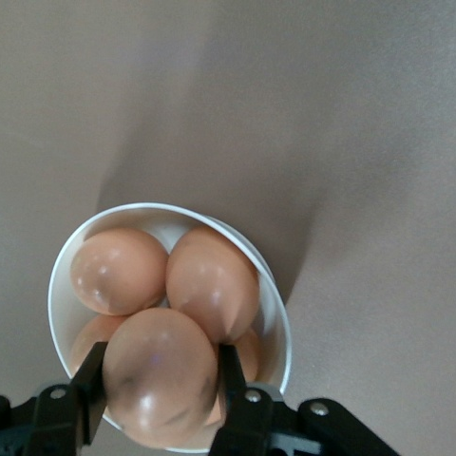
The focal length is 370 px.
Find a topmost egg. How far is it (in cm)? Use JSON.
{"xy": [212, 277], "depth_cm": 14.3}
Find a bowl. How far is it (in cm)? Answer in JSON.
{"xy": [165, 222], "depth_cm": 16.8}
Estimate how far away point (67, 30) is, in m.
0.194
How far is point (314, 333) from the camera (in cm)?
18.1
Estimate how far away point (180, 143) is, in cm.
18.3
